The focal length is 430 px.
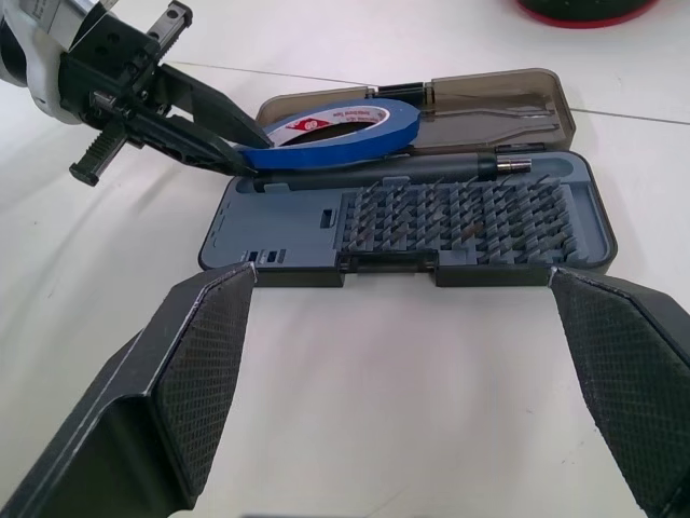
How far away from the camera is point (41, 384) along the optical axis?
216 mm

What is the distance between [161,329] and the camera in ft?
0.221

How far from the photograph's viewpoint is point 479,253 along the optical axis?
0.201 metres

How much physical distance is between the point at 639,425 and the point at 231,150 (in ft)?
0.729

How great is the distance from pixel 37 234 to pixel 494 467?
1.060ft

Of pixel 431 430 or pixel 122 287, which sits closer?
pixel 431 430

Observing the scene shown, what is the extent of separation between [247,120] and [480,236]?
0.483 ft

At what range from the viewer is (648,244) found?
20.2 centimetres

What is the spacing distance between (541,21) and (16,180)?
1.518 feet

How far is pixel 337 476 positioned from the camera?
16.1 cm

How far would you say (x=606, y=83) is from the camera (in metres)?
0.289

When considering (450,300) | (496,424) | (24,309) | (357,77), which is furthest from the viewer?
(357,77)

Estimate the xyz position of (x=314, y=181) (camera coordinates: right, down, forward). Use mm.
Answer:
(-15, -44, 248)

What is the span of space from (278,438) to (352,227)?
0.110 m

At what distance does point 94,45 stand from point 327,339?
0.181m

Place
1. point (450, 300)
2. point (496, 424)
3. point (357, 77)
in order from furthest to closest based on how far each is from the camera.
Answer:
point (357, 77) > point (450, 300) > point (496, 424)

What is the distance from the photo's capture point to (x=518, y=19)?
372 mm

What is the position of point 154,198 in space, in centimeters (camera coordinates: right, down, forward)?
(-13.1, -4.2, 30.1)

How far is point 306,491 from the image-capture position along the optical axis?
15.9cm

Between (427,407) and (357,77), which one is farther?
(357,77)

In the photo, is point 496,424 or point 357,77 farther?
point 357,77

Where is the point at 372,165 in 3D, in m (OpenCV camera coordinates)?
(0.019, -0.053, 0.246)

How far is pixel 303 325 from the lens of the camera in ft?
0.687
